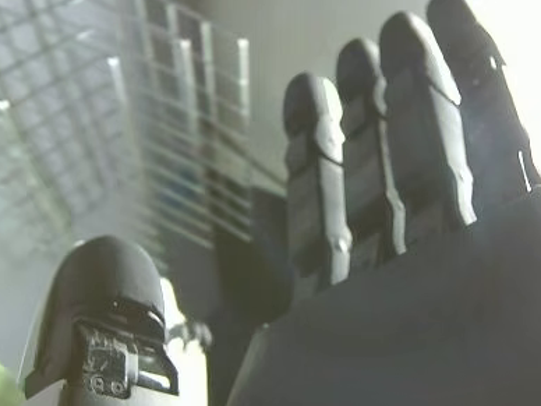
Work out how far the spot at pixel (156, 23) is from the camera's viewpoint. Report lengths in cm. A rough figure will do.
Roughly 48 centimetres.
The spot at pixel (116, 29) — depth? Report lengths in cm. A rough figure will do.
Roughly 45 centimetres.
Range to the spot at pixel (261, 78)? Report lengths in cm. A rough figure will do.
Roughly 56 centimetres.
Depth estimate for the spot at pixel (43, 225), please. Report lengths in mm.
Roughly 521 millimetres.
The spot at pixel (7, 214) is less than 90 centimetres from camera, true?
Yes.
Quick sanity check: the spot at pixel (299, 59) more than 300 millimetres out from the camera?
Yes.
